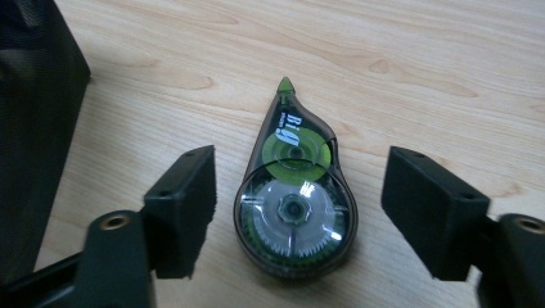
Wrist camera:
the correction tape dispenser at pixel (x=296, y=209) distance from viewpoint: 0.110 metres
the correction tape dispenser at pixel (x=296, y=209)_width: 0.047 metres
